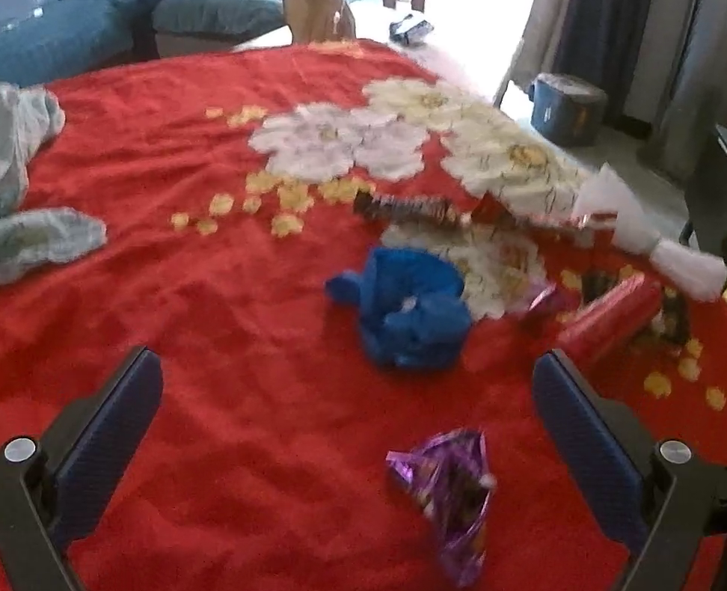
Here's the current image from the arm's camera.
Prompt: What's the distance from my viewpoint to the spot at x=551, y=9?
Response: 1.643 m

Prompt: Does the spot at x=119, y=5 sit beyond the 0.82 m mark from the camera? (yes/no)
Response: Yes

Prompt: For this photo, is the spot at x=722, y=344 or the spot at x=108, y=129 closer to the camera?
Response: The spot at x=722, y=344

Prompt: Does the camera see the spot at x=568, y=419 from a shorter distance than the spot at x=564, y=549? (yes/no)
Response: Yes

